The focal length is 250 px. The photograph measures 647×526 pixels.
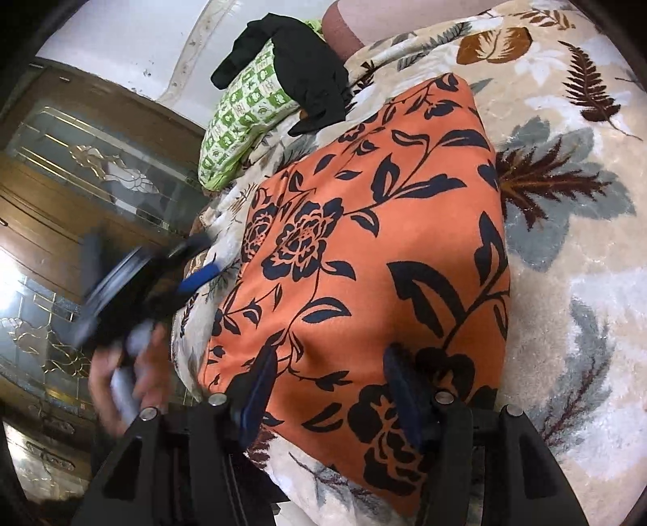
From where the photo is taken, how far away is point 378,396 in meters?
0.110

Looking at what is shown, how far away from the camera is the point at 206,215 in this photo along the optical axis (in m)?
0.623

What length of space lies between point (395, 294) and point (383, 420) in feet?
0.200

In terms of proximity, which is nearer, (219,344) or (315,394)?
(315,394)

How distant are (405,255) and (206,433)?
10.8cm

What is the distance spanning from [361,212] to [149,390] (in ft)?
0.720

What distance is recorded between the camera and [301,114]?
1.456 ft

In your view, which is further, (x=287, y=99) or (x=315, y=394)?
(x=287, y=99)

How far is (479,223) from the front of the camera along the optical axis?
0.311 ft

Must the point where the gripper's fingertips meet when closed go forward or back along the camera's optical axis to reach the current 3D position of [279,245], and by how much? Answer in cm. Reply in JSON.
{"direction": "forward", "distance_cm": 6.6}

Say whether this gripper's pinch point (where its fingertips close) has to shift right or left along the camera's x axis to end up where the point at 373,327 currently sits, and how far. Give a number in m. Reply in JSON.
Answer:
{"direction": "right", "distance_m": 0.021}

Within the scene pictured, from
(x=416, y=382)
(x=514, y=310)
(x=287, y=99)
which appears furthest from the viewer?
(x=287, y=99)

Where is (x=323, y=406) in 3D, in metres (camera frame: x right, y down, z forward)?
(-0.003, 0.064, 0.120)

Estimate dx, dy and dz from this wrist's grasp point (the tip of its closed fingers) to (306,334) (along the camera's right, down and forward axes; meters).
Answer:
(-0.013, -0.010, 0.004)

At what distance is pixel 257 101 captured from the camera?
0.419m

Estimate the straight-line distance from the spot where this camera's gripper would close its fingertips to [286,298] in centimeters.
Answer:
4.8

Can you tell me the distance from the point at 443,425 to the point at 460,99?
0.191 meters

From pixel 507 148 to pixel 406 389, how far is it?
0.188m

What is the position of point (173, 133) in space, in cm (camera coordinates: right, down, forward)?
(-75.6, -73.8, 87.0)

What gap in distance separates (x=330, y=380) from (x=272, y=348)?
0.118ft

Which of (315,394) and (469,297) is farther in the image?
(315,394)

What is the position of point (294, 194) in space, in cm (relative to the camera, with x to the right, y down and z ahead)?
(-3.1, -8.2, 21.7)

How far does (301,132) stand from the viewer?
0.383m

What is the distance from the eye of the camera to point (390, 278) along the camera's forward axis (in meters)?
0.116

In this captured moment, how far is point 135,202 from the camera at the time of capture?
80.2 cm

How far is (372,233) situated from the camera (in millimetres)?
130

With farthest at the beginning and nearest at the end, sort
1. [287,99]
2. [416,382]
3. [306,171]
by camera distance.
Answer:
[287,99] → [306,171] → [416,382]
